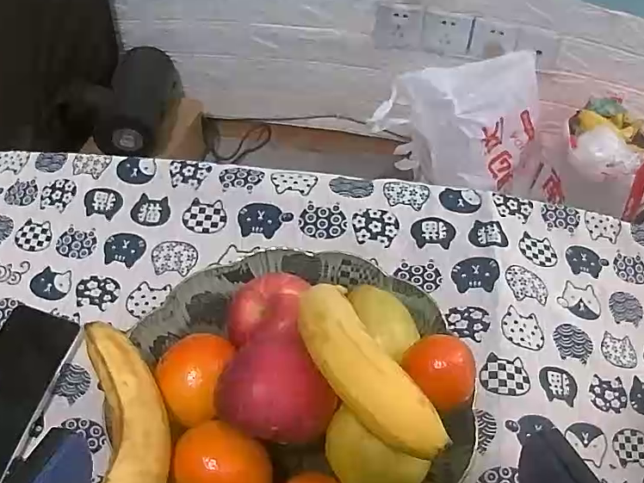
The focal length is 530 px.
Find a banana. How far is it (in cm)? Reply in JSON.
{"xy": [365, 377], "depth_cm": 26.0}
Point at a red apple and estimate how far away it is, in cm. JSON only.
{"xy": [264, 303], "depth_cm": 36.0}
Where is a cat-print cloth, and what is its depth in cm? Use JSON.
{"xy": [575, 307], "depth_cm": 41.4}
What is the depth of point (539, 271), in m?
0.428
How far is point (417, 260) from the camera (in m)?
0.440
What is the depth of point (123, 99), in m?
0.834
